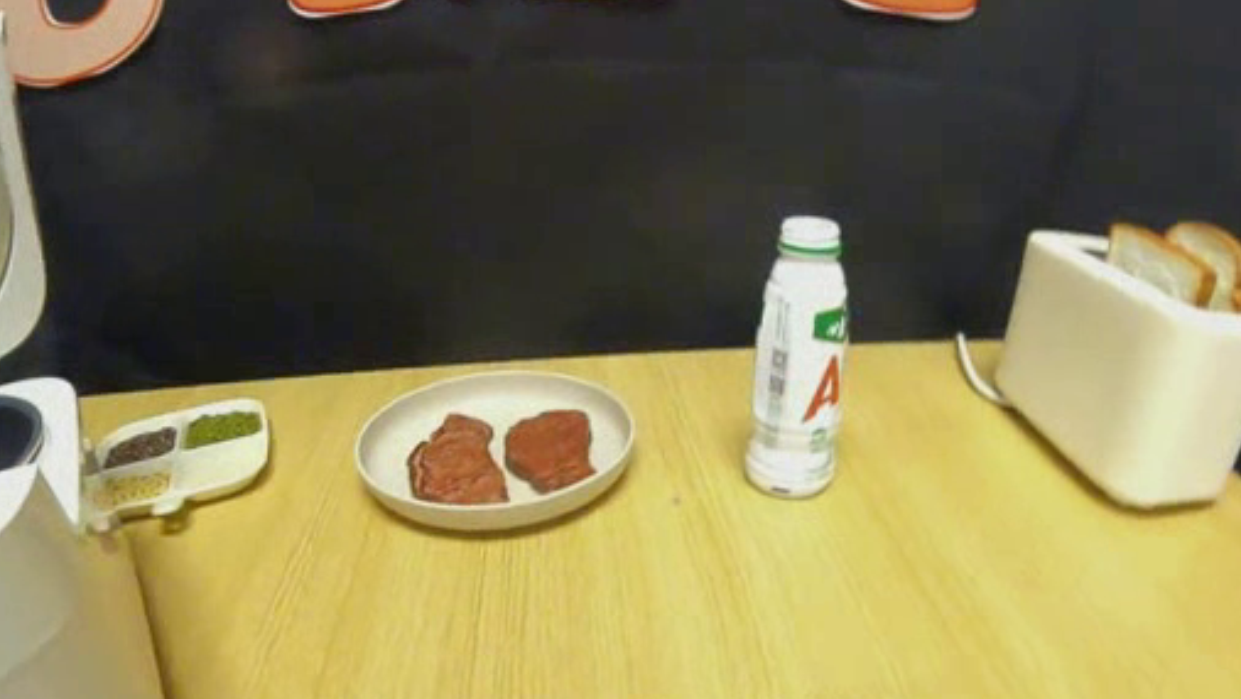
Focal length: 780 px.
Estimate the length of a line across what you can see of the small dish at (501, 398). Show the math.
Actual span ≈ 19.3 cm
Opposite edges: (356, 451), (631, 451)
Span in pixels = 631 - 356 = 275 px
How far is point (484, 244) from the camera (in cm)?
70.9
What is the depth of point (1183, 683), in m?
0.280
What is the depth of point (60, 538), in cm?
22.2
